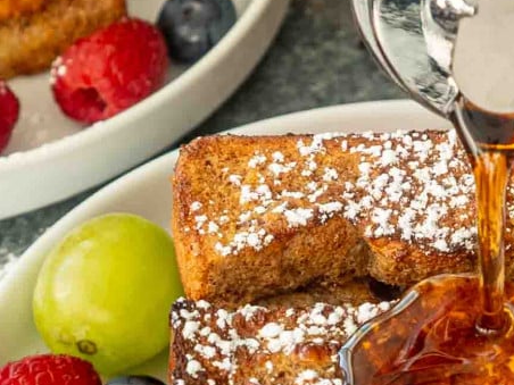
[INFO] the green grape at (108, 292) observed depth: 42.5 centimetres
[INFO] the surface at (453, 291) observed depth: 38.8 centimetres
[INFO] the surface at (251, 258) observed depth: 40.3 centimetres
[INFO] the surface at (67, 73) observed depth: 48.4 centimetres
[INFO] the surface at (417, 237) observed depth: 40.2 centimetres
